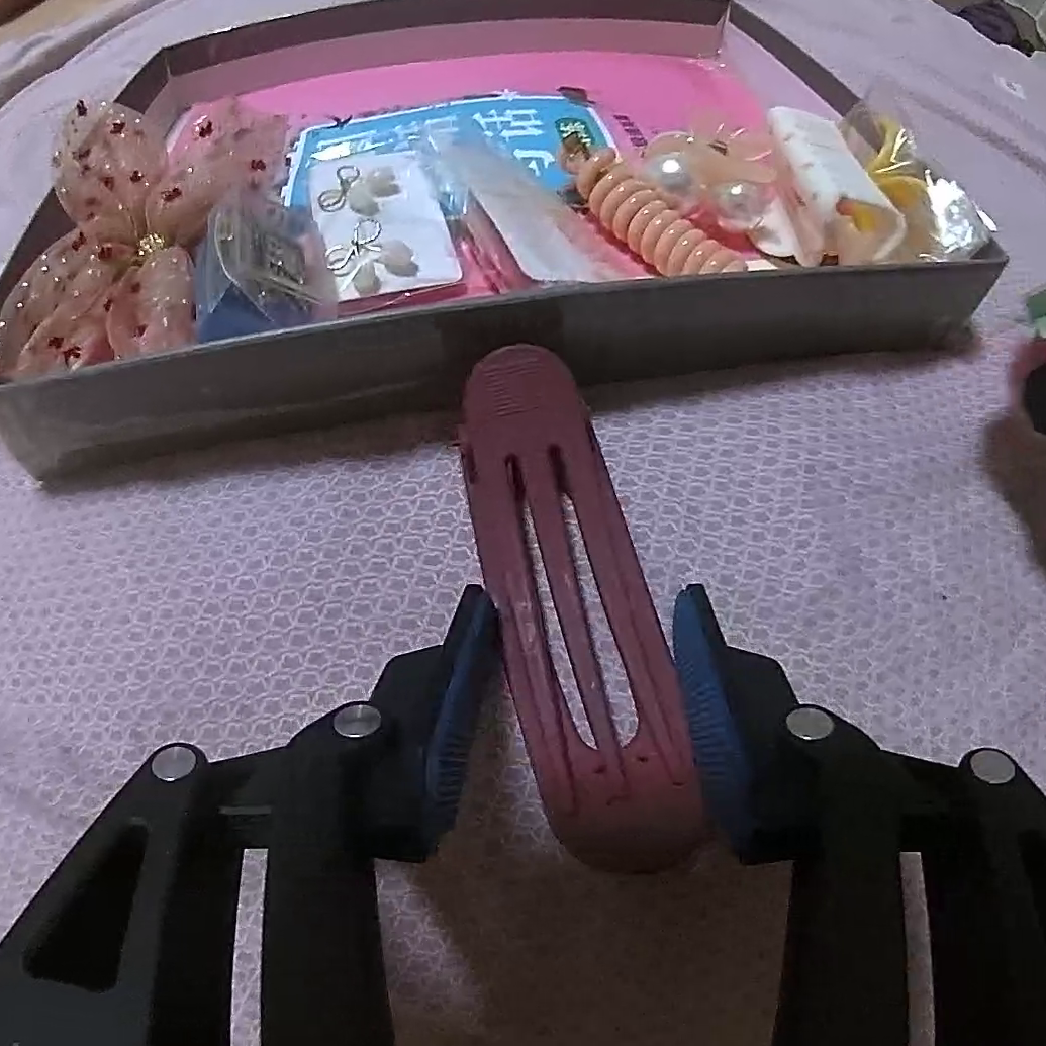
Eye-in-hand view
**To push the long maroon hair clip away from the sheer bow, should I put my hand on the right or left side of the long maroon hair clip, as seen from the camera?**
Left.

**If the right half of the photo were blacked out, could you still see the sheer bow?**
Yes.

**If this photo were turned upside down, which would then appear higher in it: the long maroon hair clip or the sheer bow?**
The long maroon hair clip.

